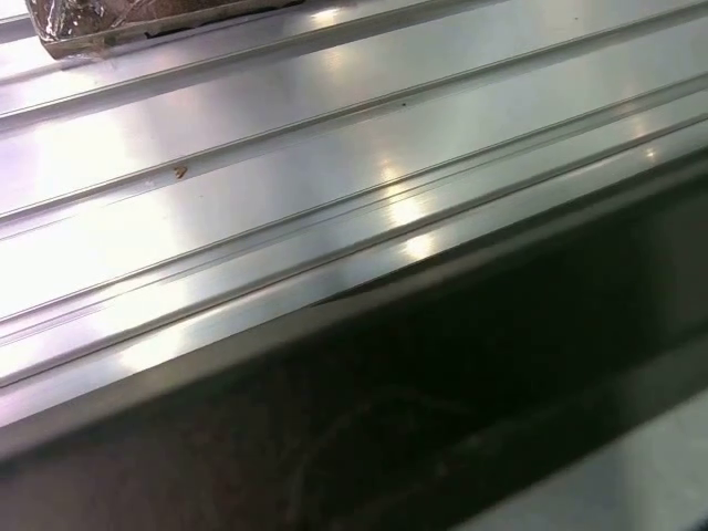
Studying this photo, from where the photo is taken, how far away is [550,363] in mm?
210

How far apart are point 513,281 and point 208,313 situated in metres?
0.146

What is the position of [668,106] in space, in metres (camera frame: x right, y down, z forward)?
(0.174, -0.091, 0.239)

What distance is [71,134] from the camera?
18.6 centimetres

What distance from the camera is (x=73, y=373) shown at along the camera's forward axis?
18.0 cm

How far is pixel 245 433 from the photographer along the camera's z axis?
18.3 centimetres

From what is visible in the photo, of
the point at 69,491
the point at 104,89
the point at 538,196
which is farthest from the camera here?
the point at 538,196

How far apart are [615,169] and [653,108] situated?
0.045 m

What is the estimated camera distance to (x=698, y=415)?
213 mm

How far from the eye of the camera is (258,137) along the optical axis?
201 mm

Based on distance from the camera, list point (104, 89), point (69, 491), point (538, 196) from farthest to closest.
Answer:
point (538, 196)
point (104, 89)
point (69, 491)

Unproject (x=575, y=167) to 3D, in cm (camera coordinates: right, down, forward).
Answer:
(11.6, -5.4, 22.7)

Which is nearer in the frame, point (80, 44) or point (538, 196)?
point (80, 44)

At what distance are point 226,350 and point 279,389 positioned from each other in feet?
0.094

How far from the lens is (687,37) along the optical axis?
0.246 m

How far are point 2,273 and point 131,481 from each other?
100 millimetres

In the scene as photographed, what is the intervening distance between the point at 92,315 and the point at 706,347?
299 millimetres

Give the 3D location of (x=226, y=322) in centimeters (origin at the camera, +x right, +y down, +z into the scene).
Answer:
(-5.6, 2.3, 19.2)

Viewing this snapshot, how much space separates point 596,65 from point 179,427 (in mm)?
274

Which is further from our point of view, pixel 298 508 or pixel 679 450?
pixel 679 450

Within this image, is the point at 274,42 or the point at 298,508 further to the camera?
the point at 274,42

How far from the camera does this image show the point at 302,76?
206mm

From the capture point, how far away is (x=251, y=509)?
0.178 metres
